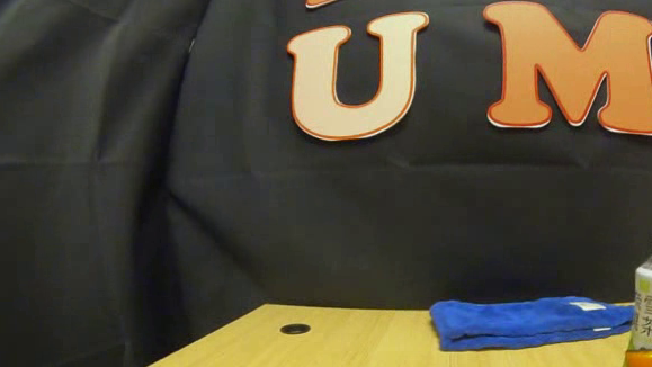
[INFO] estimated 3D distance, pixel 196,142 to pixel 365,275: 565 mm
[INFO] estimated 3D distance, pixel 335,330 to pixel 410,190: 335 mm
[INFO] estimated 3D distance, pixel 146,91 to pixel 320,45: 429 mm
